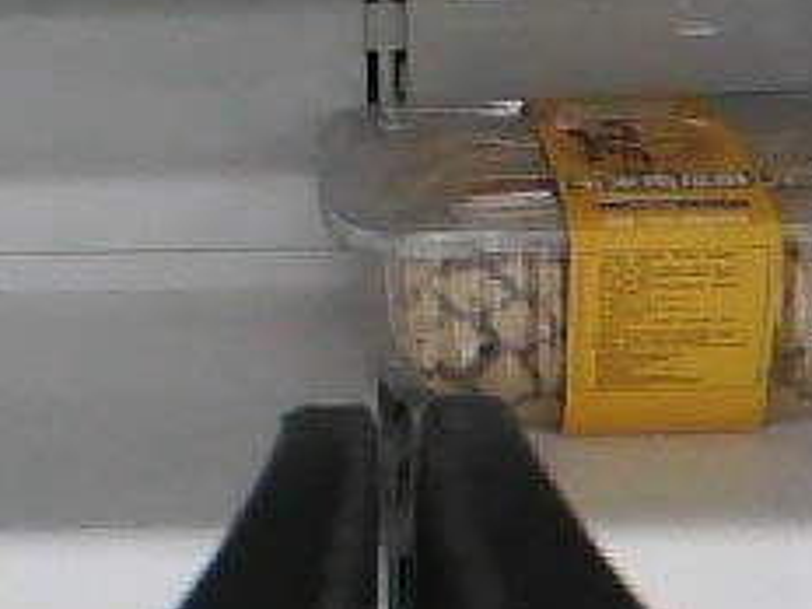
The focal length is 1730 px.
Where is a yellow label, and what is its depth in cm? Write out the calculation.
Position in the image: (663, 190)
Endpoints: (572, 271), (781, 252)
Apparent span = sqrt((781 - 572)^2 + (271 - 252)^2) = 210 px
Actual span: about 7.2 cm
Distance = focal length * actual span / apparent span = 1730 * 7.2 / 210 = 59.3 cm
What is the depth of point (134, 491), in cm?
60.9
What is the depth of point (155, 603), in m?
0.543
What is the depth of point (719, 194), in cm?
61.2
